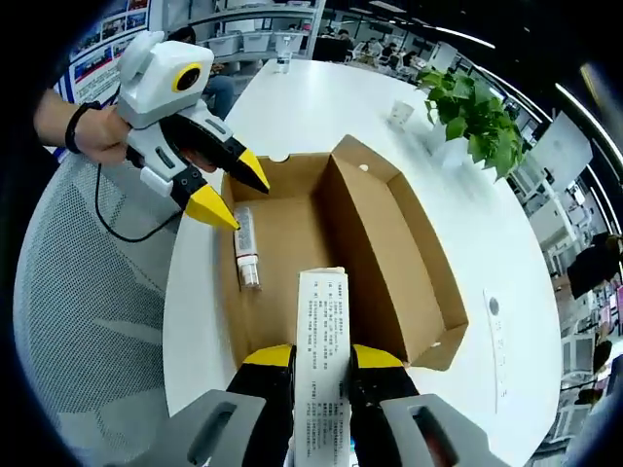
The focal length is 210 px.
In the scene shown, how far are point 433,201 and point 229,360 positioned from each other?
49.3cm

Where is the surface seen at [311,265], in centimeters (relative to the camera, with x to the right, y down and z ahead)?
(-1.4, 2.2, 28.9)

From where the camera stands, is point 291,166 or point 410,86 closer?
point 291,166

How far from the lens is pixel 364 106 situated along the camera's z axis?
61.1 centimetres

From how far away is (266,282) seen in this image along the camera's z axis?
26.5cm

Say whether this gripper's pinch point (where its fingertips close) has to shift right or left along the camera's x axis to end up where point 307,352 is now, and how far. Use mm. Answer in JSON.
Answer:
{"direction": "left", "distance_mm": 18}

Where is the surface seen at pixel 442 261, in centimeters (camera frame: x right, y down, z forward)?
(19.4, 1.8, 28.9)

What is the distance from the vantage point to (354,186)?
0.269 meters

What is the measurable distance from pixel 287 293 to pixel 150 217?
0.249 metres

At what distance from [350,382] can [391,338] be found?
4.83 inches

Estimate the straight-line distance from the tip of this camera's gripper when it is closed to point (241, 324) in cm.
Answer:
13.7

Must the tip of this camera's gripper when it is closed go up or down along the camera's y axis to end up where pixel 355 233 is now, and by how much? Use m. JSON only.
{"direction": "up", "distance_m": 0.075}

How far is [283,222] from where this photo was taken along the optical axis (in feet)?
1.028

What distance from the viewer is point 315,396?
0.082m

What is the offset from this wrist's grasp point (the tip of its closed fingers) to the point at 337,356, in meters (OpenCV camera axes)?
(-0.003, -0.002, -0.035)

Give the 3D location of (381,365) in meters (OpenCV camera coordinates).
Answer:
(0.027, 0.053, 0.081)

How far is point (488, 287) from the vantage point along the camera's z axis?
33.9cm

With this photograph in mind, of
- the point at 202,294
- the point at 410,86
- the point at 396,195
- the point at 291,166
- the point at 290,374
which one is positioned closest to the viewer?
the point at 290,374

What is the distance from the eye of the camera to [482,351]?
0.268m

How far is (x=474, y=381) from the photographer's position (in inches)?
9.40

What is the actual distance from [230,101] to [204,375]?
2.028 metres

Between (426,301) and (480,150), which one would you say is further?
(480,150)

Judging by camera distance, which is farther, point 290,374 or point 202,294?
point 202,294

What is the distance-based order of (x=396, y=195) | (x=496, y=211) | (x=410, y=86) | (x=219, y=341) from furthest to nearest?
(x=410, y=86), (x=496, y=211), (x=396, y=195), (x=219, y=341)

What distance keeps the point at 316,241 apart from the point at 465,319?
26.3cm

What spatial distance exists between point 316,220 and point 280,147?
20.8cm

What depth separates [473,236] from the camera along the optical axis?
0.397 m
